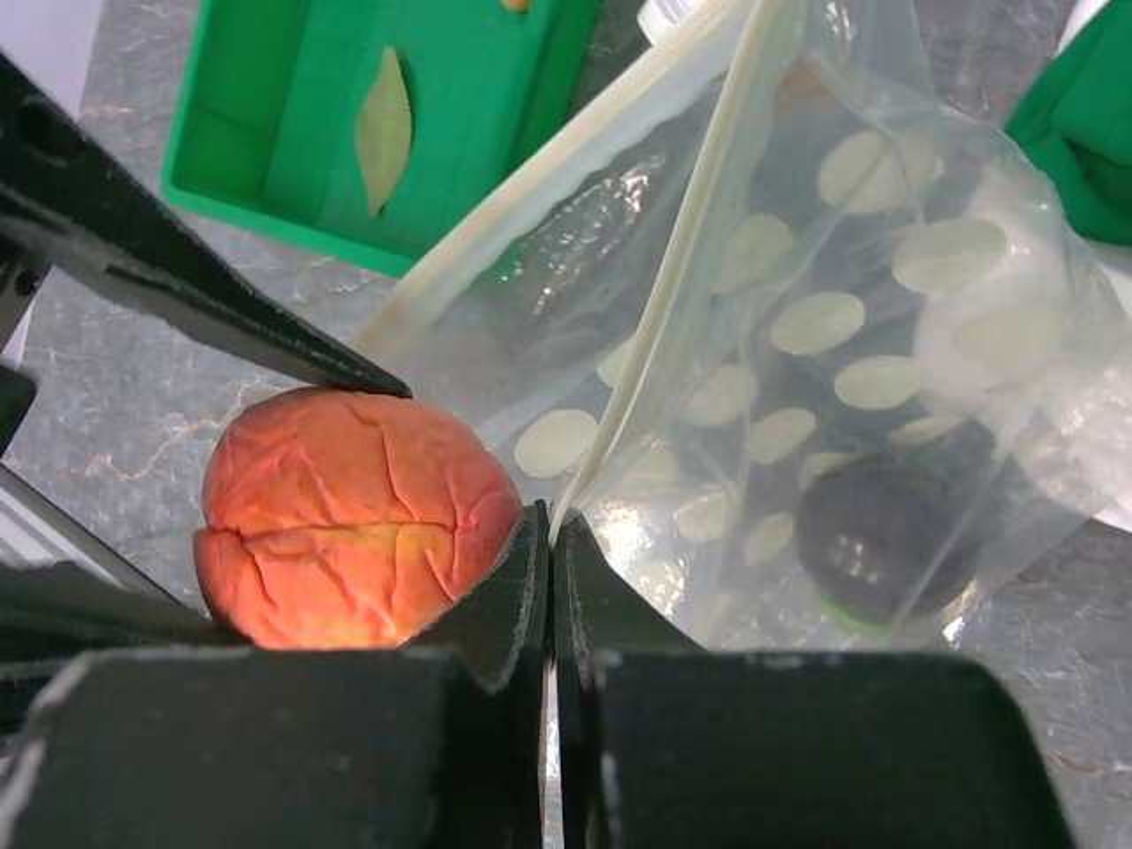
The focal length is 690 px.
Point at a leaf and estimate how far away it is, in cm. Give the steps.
Position in the image: (382, 137)
Edges: (383, 55), (383, 206)
Size in the image = 206 − 55 = 151 px
Real size ≈ 9.2 cm
Distance = focal length × real size ÷ size in the image = 690 × 9.2 ÷ 151 = 42.0 cm
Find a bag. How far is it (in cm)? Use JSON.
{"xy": [780, 322], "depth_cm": 26.8}
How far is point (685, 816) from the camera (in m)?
0.029
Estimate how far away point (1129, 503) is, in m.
0.257
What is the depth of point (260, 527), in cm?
12.9
